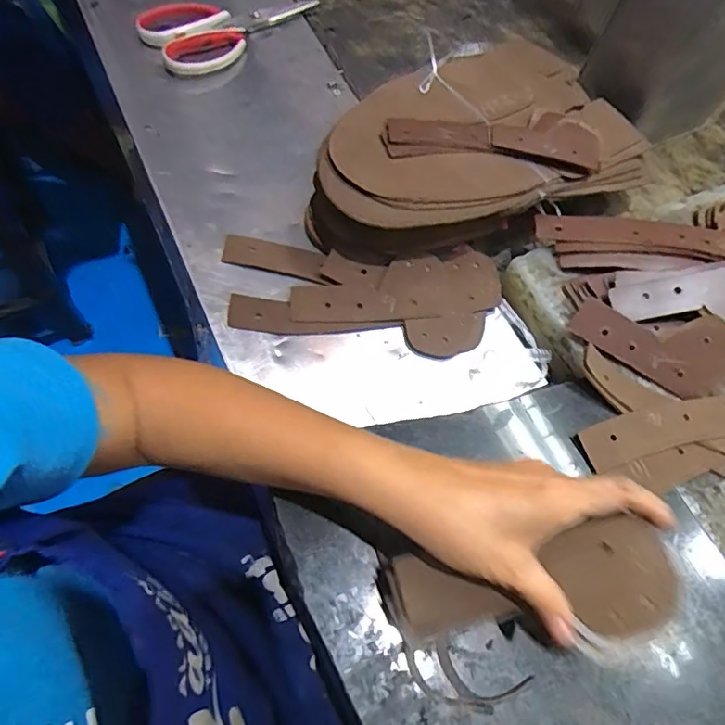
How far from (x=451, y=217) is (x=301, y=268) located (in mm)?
138

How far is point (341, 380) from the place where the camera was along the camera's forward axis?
438mm

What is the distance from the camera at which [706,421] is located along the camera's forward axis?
40.6cm

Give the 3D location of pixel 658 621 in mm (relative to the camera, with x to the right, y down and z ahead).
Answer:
(154, 134, 276)

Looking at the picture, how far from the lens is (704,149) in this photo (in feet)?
2.066

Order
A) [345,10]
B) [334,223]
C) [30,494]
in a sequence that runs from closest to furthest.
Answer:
[30,494]
[334,223]
[345,10]

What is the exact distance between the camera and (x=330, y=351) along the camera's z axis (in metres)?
0.452

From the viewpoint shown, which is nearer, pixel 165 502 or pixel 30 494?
pixel 30 494

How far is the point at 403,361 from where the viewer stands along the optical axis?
0.453 meters

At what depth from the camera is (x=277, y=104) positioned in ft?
1.925

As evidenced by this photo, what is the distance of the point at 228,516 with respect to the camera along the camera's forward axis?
45.9cm

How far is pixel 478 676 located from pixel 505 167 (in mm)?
396

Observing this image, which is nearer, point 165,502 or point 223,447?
point 223,447

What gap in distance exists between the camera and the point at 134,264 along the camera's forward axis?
145.3 cm

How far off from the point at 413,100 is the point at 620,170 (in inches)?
8.32

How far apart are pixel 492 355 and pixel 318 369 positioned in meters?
0.148

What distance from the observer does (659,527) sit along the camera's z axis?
0.274 meters

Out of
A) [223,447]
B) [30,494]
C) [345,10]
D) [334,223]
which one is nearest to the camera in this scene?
[30,494]

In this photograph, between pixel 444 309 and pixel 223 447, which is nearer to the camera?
pixel 223 447

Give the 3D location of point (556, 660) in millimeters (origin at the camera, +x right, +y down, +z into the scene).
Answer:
(119, 183, 326)

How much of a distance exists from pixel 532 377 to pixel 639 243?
0.151m

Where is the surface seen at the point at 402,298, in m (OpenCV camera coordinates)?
(0.035, -0.056, 0.466)

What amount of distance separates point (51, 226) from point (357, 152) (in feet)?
3.861
